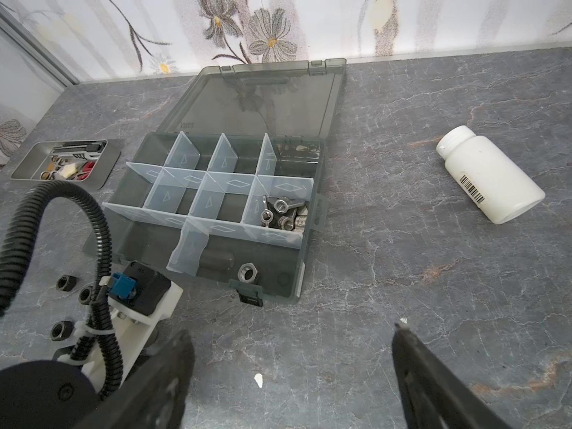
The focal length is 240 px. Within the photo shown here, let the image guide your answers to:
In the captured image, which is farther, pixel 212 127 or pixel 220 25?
pixel 220 25

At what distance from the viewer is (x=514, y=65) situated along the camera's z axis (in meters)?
0.351

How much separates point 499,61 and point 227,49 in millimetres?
488

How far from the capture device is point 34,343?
33.9 cm

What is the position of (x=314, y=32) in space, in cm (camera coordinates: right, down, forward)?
(5.4, -31.9, 44.5)

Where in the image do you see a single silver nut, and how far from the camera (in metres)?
[247,272], 0.306 metres

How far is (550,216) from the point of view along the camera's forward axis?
0.850 ft

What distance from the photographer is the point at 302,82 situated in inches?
17.09

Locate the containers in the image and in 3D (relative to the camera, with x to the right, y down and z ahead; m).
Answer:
(283, 215), at (-0.003, 0.001, 0.319)

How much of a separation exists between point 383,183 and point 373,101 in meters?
0.145

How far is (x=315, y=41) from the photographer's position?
18.01 inches

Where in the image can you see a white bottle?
(489, 174)

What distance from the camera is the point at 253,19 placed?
0.449 metres

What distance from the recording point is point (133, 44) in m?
0.541

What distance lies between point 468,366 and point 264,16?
1.848ft

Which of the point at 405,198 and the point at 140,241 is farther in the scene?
the point at 140,241

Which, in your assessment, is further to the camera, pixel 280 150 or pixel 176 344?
pixel 280 150

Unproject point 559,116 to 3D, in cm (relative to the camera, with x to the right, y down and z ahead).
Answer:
(35.1, -11.8, 30.3)

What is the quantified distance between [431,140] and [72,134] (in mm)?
709

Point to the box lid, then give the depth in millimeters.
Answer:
[262,97], 442 millimeters

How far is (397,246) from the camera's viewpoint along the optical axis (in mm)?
283
